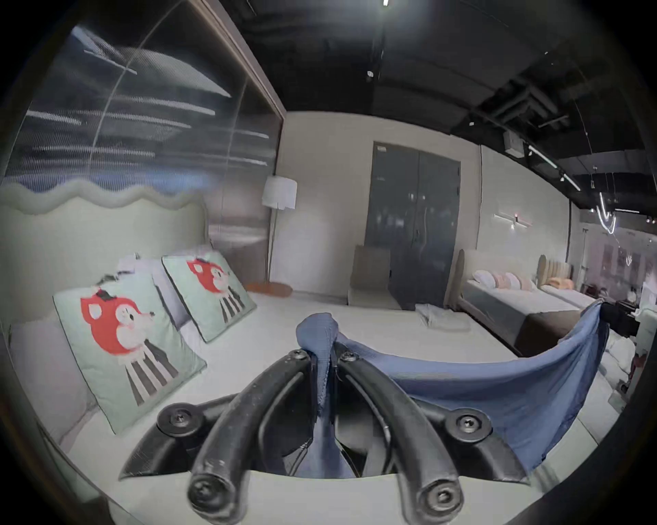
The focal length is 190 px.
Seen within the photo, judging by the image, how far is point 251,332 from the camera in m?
0.801

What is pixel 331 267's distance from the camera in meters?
2.761

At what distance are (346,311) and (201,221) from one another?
3.823 feet

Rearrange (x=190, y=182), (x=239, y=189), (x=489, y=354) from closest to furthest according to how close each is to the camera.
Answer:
(x=489, y=354), (x=190, y=182), (x=239, y=189)

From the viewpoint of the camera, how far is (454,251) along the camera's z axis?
8.719ft

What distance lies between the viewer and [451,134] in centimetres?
231.7

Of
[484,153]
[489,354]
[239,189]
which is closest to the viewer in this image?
[489,354]

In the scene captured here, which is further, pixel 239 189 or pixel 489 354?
pixel 239 189

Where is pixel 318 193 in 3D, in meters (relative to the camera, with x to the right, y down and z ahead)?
(-0.157, -0.953, 2.610)

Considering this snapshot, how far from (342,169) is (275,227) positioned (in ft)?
4.136

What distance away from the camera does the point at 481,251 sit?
8.075ft

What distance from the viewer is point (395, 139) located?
2.414 m

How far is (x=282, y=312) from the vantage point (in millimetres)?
1043

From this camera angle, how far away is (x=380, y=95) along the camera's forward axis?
1.849m

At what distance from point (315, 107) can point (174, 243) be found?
2.807m

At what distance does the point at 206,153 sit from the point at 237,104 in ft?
2.281

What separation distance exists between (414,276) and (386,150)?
1.935 meters

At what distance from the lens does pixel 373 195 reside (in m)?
2.593

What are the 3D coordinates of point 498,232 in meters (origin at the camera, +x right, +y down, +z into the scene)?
(2.900, -0.513, 2.495)

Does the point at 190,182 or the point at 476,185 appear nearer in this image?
the point at 190,182

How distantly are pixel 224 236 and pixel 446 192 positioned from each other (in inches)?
118.66

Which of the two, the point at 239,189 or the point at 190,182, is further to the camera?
the point at 239,189

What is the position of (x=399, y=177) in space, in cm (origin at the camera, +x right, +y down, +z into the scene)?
(101.2, -122.6, 252.3)
